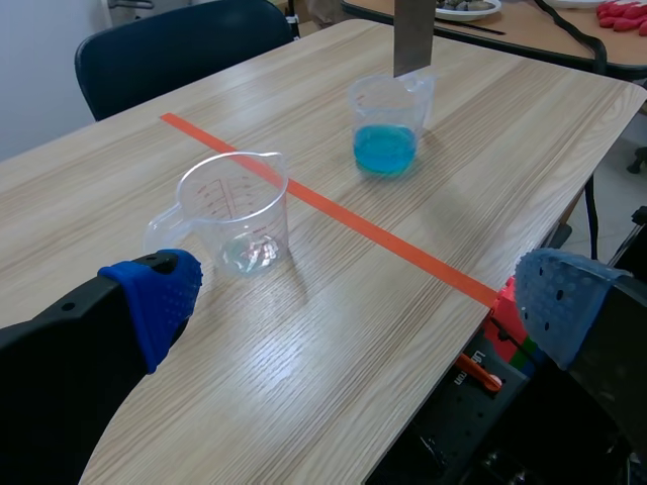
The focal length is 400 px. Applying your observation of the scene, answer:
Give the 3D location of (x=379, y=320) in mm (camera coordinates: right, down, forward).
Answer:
(45, 59, 335)

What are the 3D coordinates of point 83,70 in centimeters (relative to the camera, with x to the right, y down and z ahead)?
(-38.9, -29.0, 62.9)

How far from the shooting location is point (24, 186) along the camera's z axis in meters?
0.49

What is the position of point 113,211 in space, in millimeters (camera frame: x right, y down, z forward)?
(-243, -45, 452)

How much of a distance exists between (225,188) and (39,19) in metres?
1.97

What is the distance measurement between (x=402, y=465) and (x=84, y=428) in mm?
453

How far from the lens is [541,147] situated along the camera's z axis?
50.5 centimetres

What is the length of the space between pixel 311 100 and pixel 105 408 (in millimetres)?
607

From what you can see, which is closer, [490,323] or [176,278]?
[176,278]

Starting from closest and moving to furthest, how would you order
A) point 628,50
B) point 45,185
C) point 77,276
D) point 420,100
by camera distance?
point 77,276 → point 420,100 → point 45,185 → point 628,50

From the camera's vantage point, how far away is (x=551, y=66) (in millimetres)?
670

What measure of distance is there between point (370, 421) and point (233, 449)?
97 millimetres

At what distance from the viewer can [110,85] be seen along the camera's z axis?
0.66 meters

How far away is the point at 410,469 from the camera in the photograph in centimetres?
45.1

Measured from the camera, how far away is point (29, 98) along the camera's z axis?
1757 millimetres

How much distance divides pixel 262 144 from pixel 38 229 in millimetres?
280

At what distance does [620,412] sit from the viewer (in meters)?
0.08

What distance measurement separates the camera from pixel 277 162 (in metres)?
0.35

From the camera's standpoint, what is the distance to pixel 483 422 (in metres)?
0.48

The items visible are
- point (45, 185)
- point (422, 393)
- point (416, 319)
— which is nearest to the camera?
point (422, 393)

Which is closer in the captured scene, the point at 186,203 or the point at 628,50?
the point at 186,203

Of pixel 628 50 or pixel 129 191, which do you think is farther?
pixel 628 50

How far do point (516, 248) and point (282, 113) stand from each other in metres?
0.39
